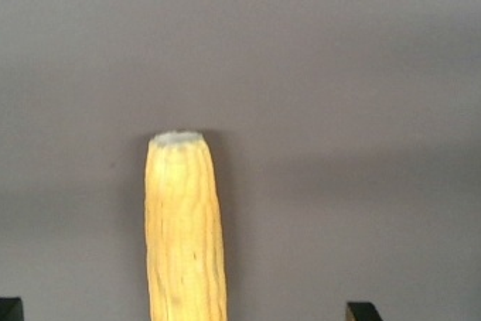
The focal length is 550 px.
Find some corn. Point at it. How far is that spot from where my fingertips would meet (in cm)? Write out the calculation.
Where the fingertips would meet: pixel (189, 314), depth ≈ 16.4 cm
Corn: pixel (186, 267), depth ≈ 34.2 cm
Ahead = object depth − fingertip depth = 34.2 − 16.4 = 17.8 cm
Right of the fingertips ≈ -1.4 cm
Down from the fingertips ≈ 3.6 cm
Straight-line distance = √(ahead² + right² + down²) = √(17.8² + (-1.4)² + 3.6²) = 18.2 cm
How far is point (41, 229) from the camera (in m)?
0.383
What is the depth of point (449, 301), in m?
0.394
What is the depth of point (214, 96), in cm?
35.3
